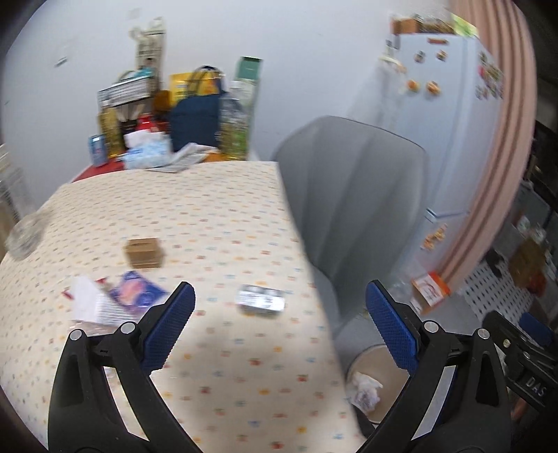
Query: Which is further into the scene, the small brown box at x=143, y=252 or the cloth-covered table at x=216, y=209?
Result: cloth-covered table
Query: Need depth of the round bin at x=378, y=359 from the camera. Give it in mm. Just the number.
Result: 503
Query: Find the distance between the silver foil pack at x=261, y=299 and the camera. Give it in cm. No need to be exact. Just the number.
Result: 20
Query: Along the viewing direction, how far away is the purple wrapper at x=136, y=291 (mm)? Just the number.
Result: 191
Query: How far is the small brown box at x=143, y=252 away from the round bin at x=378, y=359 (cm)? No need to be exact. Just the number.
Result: 66
